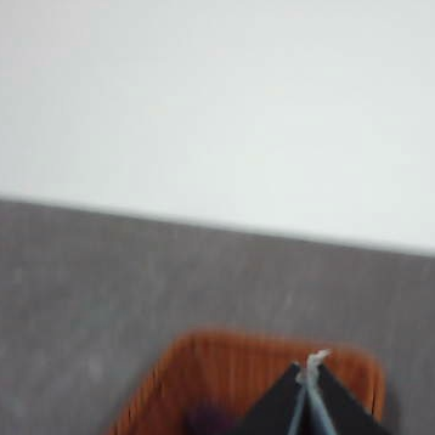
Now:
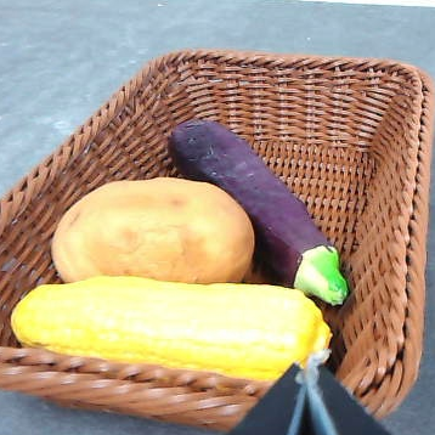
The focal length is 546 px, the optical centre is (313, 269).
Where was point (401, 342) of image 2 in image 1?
out of view
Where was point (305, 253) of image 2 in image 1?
out of view
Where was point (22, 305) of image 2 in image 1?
out of view
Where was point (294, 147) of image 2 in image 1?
hidden
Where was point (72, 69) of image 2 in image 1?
[103, 305]
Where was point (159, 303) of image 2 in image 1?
out of view
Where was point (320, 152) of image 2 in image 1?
hidden
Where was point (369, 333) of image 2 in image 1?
out of view
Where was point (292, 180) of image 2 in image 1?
out of view
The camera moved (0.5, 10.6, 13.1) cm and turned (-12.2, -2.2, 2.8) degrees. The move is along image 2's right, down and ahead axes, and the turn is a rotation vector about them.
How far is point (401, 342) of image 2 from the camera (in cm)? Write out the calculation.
Same point in image 1: out of view, so can't triangulate
Depth ≈ 18.8 cm
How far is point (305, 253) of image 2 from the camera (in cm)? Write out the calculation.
Same point in image 1: out of view, so can't triangulate
Depth ≈ 25.6 cm
